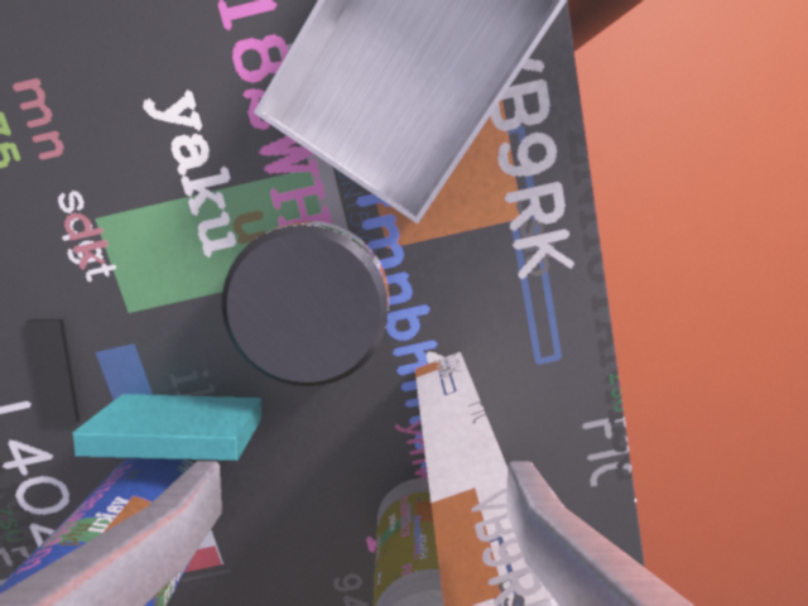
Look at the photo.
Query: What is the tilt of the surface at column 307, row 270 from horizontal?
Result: ~0 degrees
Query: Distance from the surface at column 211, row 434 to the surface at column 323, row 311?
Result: ~0.08 metres
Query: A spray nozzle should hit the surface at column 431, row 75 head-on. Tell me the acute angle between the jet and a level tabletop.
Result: ~90 degrees
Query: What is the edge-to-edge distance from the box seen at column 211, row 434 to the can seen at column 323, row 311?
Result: ~0.03 metres
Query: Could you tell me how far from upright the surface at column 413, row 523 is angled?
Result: ~0 degrees
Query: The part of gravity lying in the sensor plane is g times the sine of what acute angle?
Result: ~13 degrees
